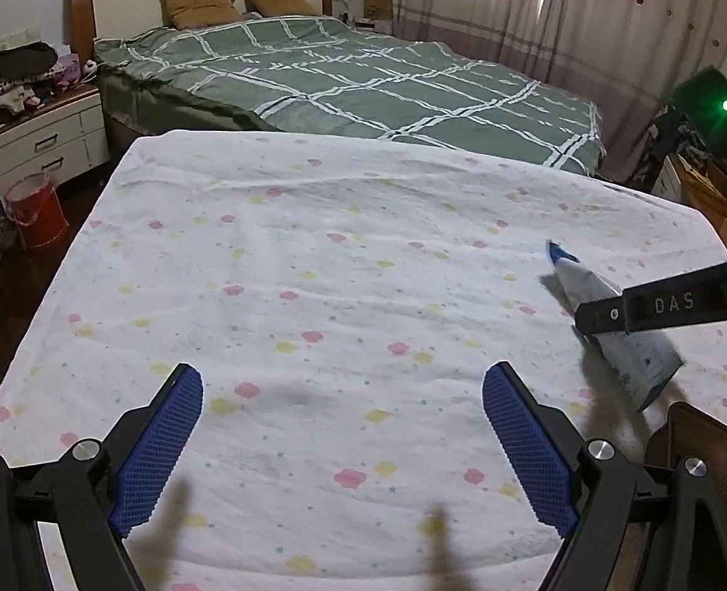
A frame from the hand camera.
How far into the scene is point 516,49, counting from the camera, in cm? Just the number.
236.2
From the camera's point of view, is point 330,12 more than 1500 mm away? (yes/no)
yes
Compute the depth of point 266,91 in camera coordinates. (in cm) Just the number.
98.4
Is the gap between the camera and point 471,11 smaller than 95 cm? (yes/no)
no
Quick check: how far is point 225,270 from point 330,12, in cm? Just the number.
308.5
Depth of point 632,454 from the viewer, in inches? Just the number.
6.1
